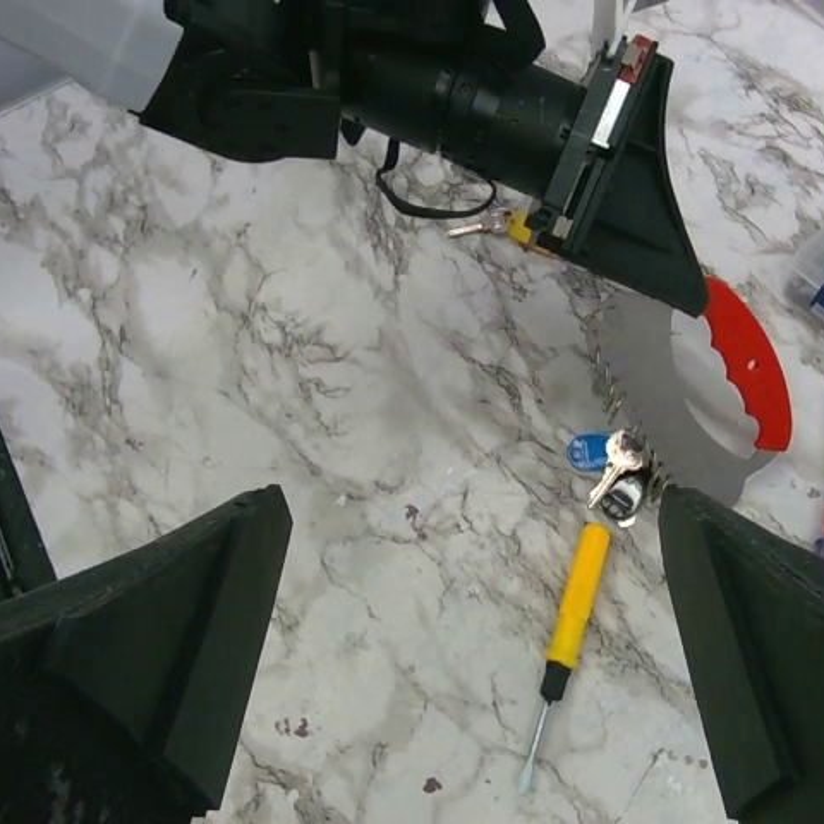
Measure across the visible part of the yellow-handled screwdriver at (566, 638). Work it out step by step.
Real span ≈ 14.8 cm
Edges: (525, 792), (598, 523)
Span in pixels = sqrt((598 - 525)^2 + (792 - 523)^2) = 279 px
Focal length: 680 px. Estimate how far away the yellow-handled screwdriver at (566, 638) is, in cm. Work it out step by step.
Depth = focal length * real span / span in pixels = 680 * 14.8 / 279 = 36.1 cm
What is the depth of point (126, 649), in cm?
8.6
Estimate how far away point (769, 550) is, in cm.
10.1
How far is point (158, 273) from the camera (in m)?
0.505
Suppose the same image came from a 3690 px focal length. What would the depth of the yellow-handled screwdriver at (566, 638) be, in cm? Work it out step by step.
Depth = focal length * real span / span in pixels = 3690 * 14.8 / 279 = 195.7 cm
